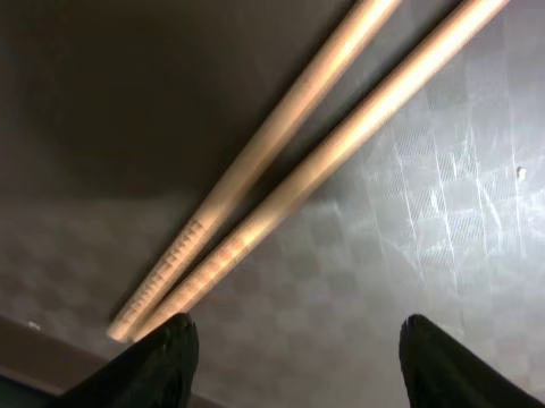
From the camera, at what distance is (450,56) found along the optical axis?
0.360ft

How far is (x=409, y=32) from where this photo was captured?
109mm

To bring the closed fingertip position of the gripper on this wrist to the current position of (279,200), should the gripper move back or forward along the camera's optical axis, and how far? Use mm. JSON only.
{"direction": "forward", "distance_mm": 39}

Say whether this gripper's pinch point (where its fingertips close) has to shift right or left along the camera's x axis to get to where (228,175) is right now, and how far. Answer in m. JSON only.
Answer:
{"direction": "left", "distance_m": 0.020}

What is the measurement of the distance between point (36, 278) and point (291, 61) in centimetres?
13.8

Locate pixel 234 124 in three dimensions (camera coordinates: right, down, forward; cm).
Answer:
(-1.3, -2.7, 12.6)

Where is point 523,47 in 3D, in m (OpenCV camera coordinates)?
(0.076, -0.048, 0.106)

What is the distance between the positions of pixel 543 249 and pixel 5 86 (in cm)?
20.1

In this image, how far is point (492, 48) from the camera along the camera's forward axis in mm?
107

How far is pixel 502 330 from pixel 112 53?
0.598ft

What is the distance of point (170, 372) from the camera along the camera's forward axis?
83 millimetres

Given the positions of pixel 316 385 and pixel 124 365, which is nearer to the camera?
pixel 124 365

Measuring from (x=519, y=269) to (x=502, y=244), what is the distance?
14 millimetres

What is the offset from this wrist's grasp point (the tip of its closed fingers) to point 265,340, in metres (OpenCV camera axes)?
(-0.008, 0.027, 0.068)

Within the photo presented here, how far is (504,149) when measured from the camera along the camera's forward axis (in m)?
0.119

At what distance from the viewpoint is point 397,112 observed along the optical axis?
0.388 feet

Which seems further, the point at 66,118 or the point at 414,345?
the point at 66,118

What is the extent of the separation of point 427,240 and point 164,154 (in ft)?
0.334

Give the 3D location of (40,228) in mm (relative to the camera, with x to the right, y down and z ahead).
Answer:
(-92, 10, 150)

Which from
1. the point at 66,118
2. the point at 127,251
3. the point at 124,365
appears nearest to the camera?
the point at 124,365

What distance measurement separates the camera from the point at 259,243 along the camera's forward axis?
143mm

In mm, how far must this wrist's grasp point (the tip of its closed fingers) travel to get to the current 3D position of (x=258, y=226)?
52

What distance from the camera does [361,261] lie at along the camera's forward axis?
142mm

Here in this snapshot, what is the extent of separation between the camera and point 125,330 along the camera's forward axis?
0.168 m

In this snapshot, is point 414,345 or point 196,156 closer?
point 414,345

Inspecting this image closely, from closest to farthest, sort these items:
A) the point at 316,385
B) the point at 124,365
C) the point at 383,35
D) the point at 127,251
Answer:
1. the point at 124,365
2. the point at 383,35
3. the point at 127,251
4. the point at 316,385

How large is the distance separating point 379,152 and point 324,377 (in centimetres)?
10.9
